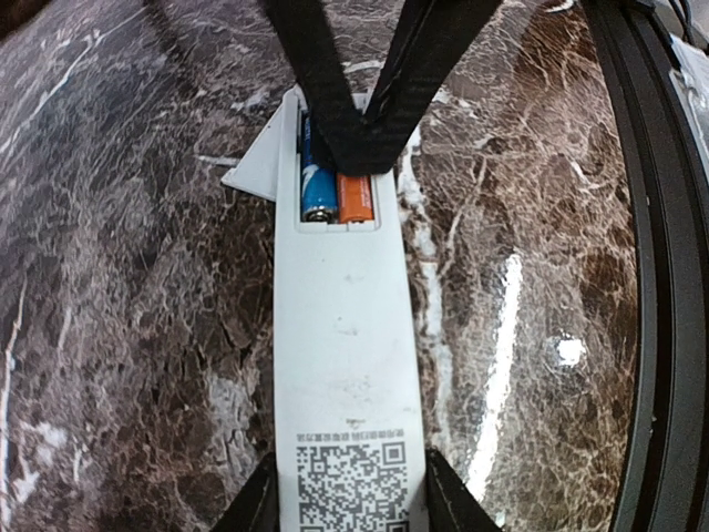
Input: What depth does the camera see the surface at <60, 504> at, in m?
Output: 0.09 metres.
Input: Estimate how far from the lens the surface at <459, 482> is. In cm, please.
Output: Roughly 7 centimetres from the viewpoint.
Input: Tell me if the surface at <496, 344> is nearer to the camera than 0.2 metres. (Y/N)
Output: Y
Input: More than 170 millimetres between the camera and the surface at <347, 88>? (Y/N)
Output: N
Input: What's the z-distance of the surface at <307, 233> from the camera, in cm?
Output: Estimated at 10 centimetres.
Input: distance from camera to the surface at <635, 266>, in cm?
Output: The depth is 12 centimetres.
